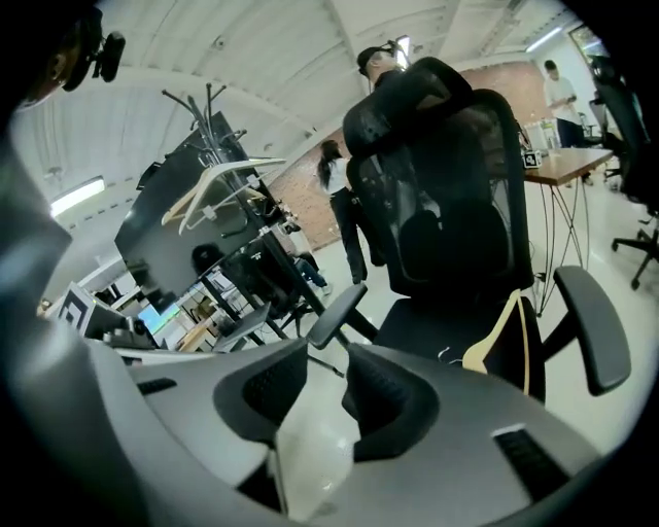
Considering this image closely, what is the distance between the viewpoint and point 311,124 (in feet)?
9.21

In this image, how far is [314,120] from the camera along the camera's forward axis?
8.956 feet

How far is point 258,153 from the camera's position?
286.8 cm

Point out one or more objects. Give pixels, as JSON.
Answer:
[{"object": "hanger", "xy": [477, 355]}]

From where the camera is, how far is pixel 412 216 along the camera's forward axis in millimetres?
417

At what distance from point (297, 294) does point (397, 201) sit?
1272 millimetres

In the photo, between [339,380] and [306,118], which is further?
[306,118]

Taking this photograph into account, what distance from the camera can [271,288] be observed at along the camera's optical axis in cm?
136.6

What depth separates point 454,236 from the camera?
0.36 m

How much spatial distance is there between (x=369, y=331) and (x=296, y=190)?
421.6cm

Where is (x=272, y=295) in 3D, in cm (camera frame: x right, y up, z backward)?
(-52.7, -32.6, -138.4)

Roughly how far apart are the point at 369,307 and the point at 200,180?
153.0 centimetres

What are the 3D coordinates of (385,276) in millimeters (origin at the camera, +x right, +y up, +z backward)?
(654, -177, -1724)

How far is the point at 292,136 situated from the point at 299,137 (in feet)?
0.71

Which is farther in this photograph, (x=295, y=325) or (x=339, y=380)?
(x=295, y=325)

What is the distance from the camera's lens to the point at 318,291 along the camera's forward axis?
2.18 meters

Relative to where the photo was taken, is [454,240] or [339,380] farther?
[339,380]

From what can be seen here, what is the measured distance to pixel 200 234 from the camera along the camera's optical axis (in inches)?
26.82
